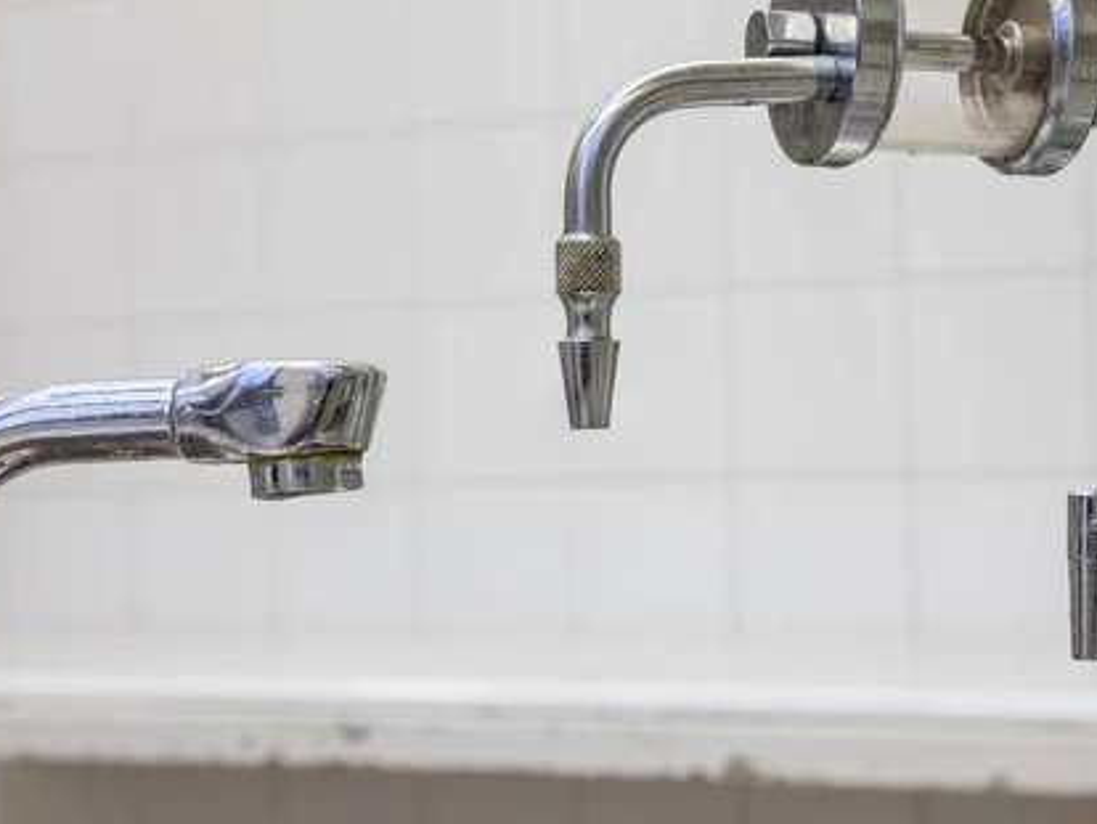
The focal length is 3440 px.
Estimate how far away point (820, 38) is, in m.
0.728
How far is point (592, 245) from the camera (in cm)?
70.4
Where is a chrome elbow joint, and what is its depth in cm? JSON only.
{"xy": [594, 202], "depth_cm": 70.7}
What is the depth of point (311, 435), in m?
0.727
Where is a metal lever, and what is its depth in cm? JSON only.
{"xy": [1090, 568], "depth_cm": 77.2}
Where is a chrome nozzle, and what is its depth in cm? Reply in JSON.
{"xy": [589, 324], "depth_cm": 70.7}
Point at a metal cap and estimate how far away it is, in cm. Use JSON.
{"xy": [859, 38], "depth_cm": 70.9}
